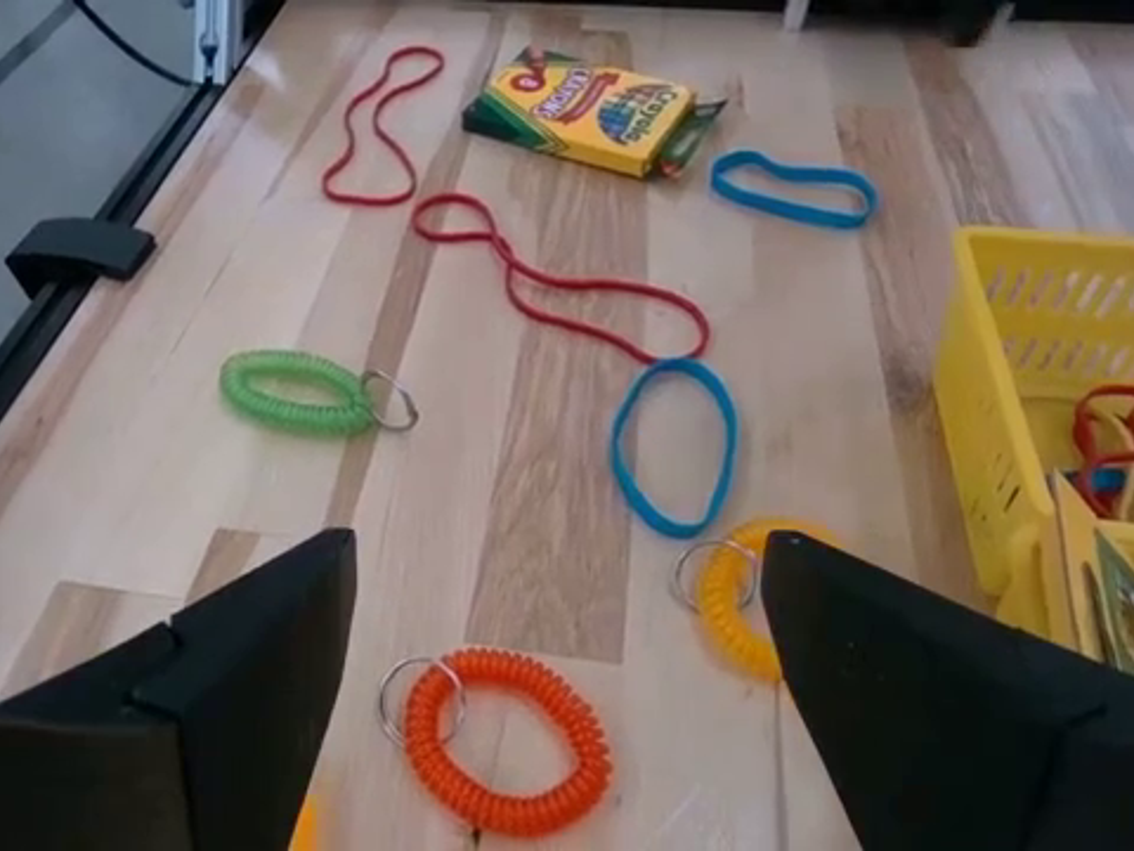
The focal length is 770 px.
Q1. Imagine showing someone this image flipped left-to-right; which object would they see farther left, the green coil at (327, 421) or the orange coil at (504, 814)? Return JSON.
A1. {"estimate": "the orange coil"}

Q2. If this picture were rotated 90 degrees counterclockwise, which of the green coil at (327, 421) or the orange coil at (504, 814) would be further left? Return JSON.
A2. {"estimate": "the green coil"}

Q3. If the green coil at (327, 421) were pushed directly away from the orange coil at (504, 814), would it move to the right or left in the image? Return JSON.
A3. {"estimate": "left"}

